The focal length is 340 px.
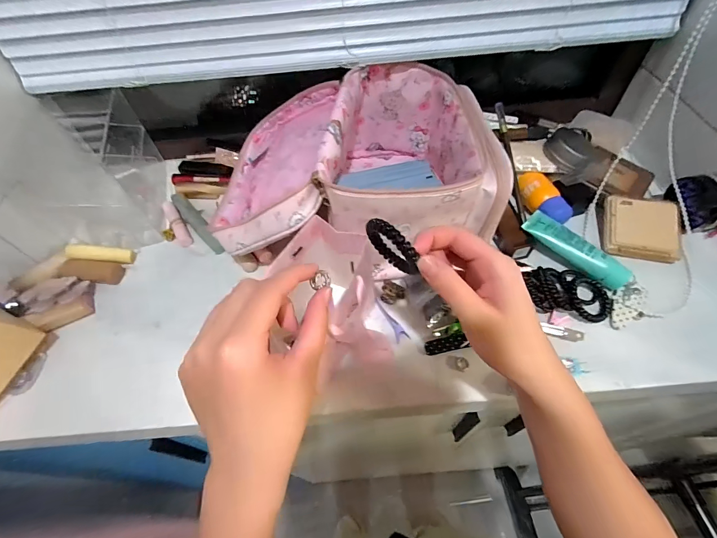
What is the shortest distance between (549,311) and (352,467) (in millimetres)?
1075

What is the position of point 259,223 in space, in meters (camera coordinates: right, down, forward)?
(-0.099, -0.045, 0.344)

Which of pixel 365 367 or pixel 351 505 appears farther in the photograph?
pixel 351 505

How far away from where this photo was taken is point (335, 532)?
3.691ft

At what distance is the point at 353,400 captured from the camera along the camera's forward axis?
12.47 inches

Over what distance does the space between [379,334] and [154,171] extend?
0.470 metres

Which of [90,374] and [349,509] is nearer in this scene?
[90,374]

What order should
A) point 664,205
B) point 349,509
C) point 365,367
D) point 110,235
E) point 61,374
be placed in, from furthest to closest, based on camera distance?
point 349,509 → point 110,235 → point 664,205 → point 61,374 → point 365,367

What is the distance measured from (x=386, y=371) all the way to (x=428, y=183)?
21.4 cm

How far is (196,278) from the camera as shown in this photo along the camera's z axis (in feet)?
1.423

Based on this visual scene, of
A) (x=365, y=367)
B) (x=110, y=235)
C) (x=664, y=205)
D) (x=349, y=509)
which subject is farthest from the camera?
(x=349, y=509)

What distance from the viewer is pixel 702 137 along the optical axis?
395mm

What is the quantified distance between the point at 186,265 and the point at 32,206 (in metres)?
0.199

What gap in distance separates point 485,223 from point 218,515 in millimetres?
334

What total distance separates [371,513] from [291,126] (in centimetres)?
123.9

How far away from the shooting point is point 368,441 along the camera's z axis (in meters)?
1.223

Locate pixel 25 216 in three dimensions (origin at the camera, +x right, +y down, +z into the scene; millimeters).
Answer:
(-407, -64, 420)

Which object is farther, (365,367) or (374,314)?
(374,314)

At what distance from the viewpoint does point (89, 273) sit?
0.424m

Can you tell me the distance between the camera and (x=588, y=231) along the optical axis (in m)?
0.438

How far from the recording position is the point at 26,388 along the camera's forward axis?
1.195ft

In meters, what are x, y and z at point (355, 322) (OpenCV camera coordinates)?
(-0.002, 0.050, 0.323)

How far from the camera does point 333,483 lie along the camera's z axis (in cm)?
117.6
